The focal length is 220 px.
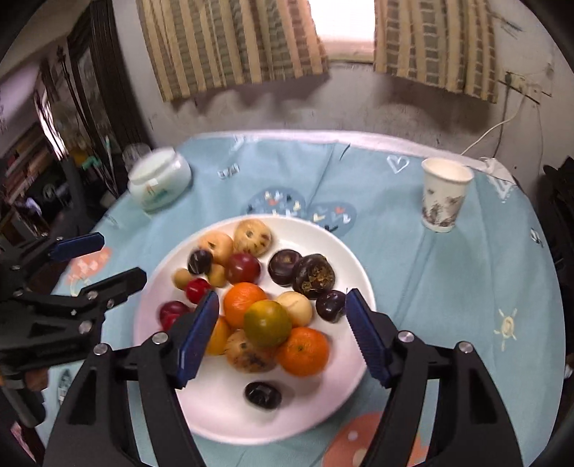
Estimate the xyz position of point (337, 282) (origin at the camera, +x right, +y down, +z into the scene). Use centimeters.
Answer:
(5.2, 5.0, 22.3)

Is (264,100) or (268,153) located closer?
(268,153)

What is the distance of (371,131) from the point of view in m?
0.83

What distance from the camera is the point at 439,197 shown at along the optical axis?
8.73 inches

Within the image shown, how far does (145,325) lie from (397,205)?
0.36 m

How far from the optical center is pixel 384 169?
34.8cm

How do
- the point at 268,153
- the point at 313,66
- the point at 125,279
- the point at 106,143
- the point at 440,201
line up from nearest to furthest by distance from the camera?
the point at 125,279
the point at 440,201
the point at 268,153
the point at 313,66
the point at 106,143

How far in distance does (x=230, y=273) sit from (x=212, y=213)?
0.486 ft

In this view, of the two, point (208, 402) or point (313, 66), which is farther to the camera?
point (313, 66)

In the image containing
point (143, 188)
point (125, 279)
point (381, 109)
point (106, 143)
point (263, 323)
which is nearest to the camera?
point (125, 279)

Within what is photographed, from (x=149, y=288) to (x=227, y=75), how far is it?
872 millimetres

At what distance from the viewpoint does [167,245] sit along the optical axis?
313 mm

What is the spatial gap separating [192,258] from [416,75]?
788 millimetres

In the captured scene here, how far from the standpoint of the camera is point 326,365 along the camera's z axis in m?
0.17

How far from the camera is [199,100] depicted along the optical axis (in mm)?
975

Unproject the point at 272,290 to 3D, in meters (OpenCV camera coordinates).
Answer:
(-0.016, 0.062, 0.236)

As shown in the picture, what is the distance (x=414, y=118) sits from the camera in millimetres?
706

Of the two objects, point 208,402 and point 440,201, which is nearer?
point 208,402

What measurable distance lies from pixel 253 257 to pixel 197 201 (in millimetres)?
200

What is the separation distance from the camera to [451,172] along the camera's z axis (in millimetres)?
209

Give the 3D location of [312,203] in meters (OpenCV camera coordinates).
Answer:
(0.037, -0.044, 0.325)

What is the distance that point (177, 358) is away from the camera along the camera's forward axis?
6.0 cm

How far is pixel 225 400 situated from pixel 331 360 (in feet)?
0.35
